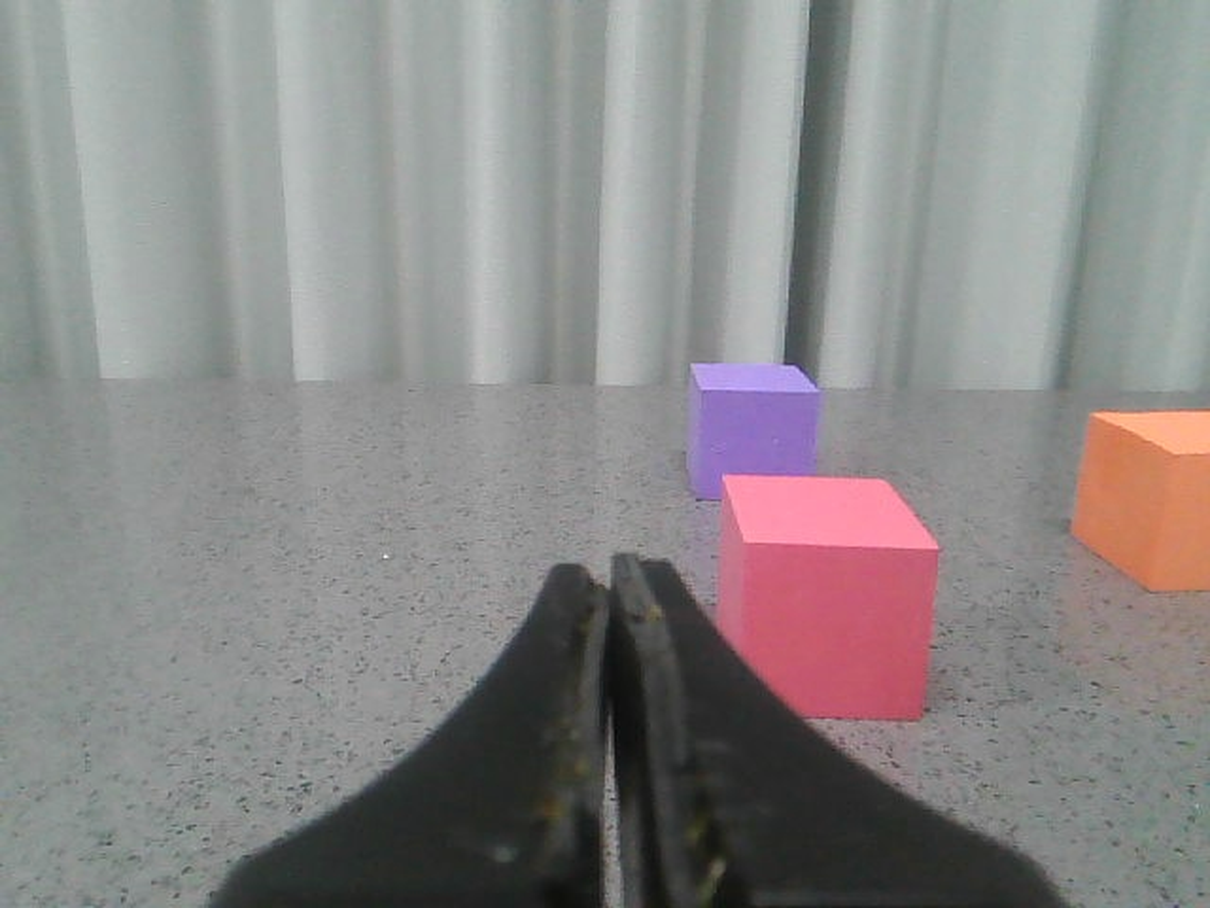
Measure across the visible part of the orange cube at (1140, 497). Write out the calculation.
Physical size: about 7.6 cm
Edges: (1140, 413), (1140, 585)
Size in pixels = 585 - 413 = 172 px
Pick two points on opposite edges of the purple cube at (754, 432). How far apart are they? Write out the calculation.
Physical size: about 6.5 cm
Edges: (689, 432), (817, 432)
Size in pixels = 817 - 689 = 128 px
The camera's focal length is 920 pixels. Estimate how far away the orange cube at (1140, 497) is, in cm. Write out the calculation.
Distance = focal length * physical size / size in pixels = 920 * 7.6 / 172 = 40.7 cm
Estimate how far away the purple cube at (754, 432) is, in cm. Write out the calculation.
Distance = focal length * physical size / size in pixels = 920 * 6.5 / 128 = 46.7 cm
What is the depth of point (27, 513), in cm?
45.0
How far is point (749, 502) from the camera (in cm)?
31.3
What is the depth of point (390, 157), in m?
0.692
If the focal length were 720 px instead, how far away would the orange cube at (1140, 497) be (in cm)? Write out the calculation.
Distance = focal length * physical size / size in pixels = 720 * 7.6 / 172 = 31.8 cm
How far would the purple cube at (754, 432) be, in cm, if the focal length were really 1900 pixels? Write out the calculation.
Distance = focal length * physical size / size in pixels = 1900 * 6.5 / 128 = 96.5 cm
